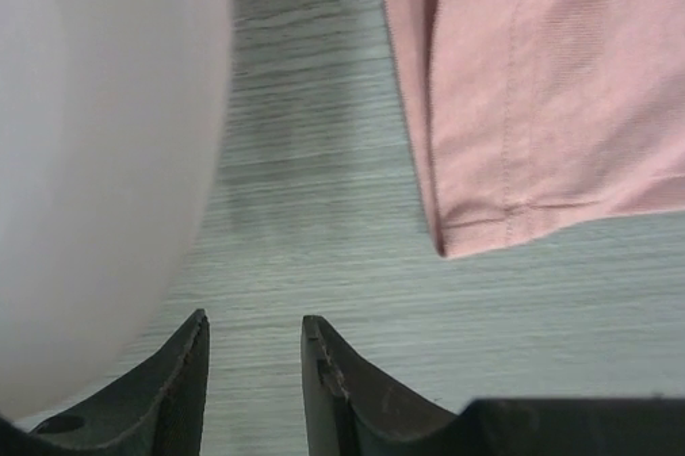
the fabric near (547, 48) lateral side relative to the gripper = right
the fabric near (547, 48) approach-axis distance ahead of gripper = 1.3 in
